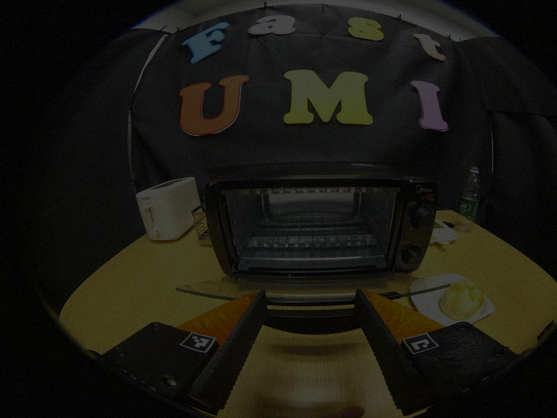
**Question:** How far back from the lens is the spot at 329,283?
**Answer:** around 0.286 m

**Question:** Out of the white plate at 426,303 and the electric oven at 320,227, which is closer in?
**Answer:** the white plate

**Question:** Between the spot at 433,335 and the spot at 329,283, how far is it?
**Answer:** around 0.250 m

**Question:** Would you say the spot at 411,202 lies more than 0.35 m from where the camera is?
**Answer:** no

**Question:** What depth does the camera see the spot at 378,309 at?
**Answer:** around 0.095 m

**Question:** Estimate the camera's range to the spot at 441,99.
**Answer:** around 0.484 m

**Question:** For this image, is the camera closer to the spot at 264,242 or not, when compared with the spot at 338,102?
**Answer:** yes

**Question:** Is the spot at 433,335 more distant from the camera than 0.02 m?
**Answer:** yes

